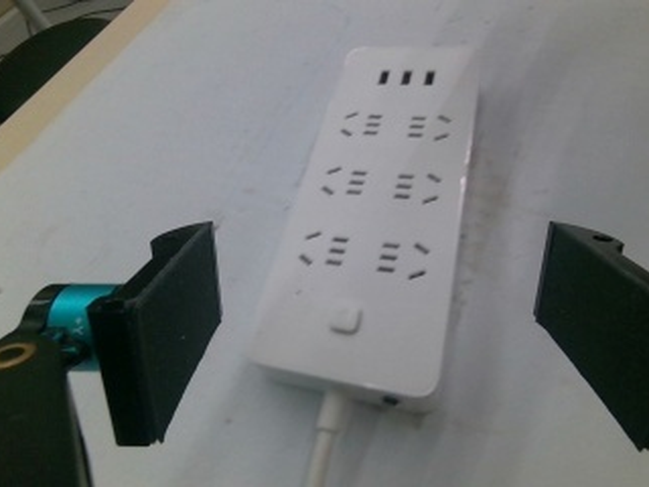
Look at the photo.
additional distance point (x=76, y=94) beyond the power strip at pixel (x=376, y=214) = 19 cm
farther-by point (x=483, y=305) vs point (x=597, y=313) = 13 cm
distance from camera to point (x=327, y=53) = 35 cm
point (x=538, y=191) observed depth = 24 cm
